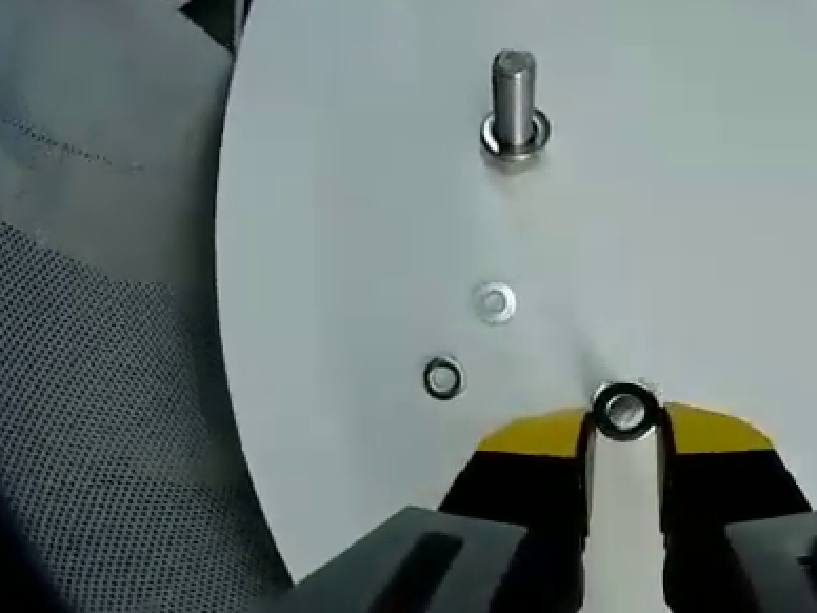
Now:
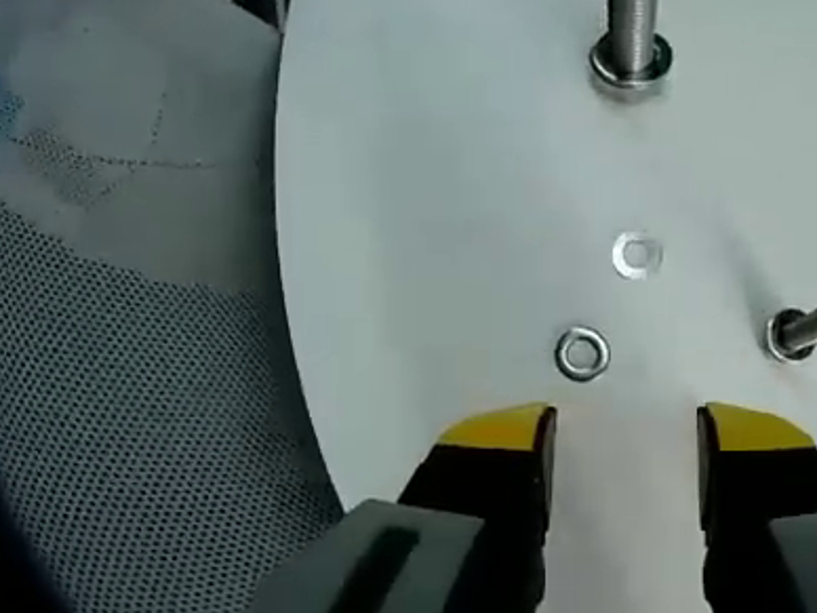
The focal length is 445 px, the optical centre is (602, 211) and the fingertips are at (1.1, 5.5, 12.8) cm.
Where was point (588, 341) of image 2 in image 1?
[450, 368]
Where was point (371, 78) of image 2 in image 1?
[304, 119]
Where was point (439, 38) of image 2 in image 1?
[364, 90]
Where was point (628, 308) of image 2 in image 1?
[484, 345]
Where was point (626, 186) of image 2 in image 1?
[498, 246]
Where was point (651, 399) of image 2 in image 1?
[497, 419]
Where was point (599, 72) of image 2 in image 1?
[485, 142]
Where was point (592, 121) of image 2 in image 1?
[475, 185]
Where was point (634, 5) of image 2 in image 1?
[514, 95]
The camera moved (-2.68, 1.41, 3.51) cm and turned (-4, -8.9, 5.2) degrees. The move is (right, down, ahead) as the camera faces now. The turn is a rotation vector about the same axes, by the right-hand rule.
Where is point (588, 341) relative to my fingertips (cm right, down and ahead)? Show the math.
In image 1: (450, 368)
Lens distortion: too large to triangulate
Depth ≈ 15.5 cm
Right of the camera ≈ -0.5 cm
Down from the camera ≈ 4.7 cm
From the fingertips = (right, down, depth) − fingertips = (-0.5, 4.7, 15.5) − (1.1, 5.5, 12.8) = (-1.6, -0.8, 2.7) cm
Between the fingers? no
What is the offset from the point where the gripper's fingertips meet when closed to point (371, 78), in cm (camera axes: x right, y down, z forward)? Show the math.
In image 1: (304, 119)
Lens distortion: too large to triangulate
Depth ≈ 21.4 cm
Right of the camera ≈ -12.7 cm
Down from the camera ≈ -7.3 cm
From the fingertips = (right, down, depth) − fingertips = (-12.7, -7.3, 21.4) − (1.1, 5.5, 12.8) = (-13.8, -12.8, 8.6) cm
Between the fingers? no
